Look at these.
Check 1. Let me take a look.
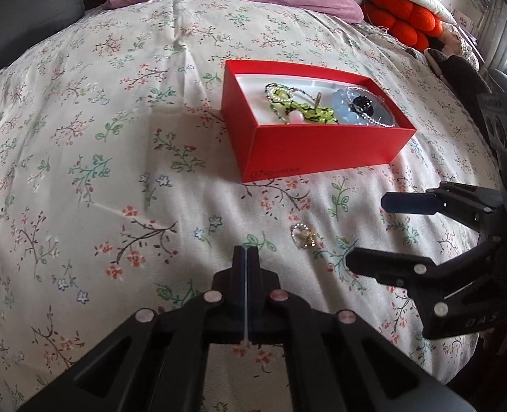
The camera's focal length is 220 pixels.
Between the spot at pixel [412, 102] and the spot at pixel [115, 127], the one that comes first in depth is the spot at pixel [115, 127].
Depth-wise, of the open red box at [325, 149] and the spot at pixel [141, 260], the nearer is the spot at pixel [141, 260].
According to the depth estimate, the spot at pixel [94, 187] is 13.5 centimeters from the camera.
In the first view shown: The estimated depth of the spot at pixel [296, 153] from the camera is 15.2 centimeters.
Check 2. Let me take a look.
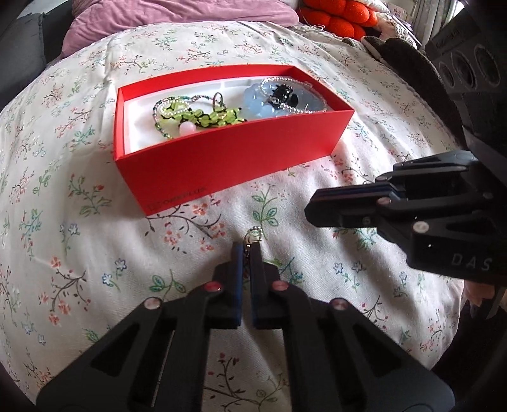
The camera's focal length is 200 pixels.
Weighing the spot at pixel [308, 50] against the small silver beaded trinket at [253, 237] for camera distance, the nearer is the small silver beaded trinket at [253, 237].
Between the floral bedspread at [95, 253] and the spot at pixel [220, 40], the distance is 39.1 centimeters.
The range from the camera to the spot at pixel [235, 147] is 11.1 centimeters.
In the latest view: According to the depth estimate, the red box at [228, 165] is 12.2 centimeters from the camera.
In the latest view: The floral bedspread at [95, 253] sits 9.8 centimeters from the camera.
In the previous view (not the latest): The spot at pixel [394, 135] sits 16.3 centimeters from the camera.
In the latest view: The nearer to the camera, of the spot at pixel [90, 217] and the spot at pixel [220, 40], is the spot at pixel [90, 217].
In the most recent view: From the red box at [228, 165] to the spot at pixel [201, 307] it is 8.5 centimeters.
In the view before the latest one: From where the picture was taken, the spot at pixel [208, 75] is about 22.1 centimeters away.
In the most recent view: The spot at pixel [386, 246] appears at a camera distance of 12.9 centimeters.
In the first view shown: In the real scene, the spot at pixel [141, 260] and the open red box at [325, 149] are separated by 15.2 centimeters, point to point.
